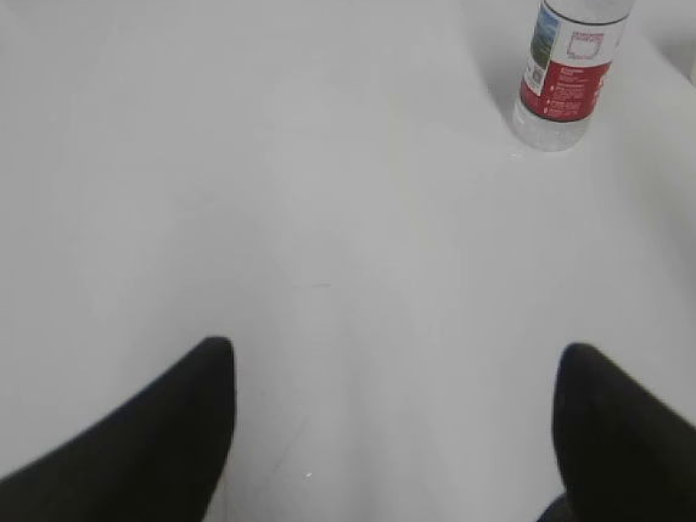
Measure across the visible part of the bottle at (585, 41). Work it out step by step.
True size ≈ 6.2 cm
Endpoints: (534, 27), (616, 50)
Apparent size = √((616 − 534)² + (50 − 27)²) = 85 px
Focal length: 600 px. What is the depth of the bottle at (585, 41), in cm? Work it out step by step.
Depth = focal length × true size ÷ apparent size = 600 × 6.2 ÷ 85 = 43.8 cm
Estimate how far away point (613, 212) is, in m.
0.450
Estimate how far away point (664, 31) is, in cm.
61.8
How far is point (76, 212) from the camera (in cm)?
44.5
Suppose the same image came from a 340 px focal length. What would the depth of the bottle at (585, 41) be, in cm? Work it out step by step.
Depth = focal length × true size ÷ apparent size = 340 × 6.2 ÷ 85 = 24.8 cm
